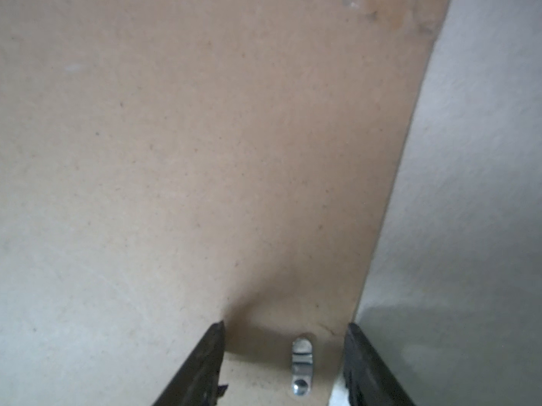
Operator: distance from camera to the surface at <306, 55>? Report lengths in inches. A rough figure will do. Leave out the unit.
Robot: 4
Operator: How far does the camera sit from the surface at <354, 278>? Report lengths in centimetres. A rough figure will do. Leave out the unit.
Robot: 9
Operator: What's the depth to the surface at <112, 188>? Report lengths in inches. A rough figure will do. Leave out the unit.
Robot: 4
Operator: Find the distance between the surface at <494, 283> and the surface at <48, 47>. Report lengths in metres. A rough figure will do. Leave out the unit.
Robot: 0.18
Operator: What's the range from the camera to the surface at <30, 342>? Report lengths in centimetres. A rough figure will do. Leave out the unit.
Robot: 11
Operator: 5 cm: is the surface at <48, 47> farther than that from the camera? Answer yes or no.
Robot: yes
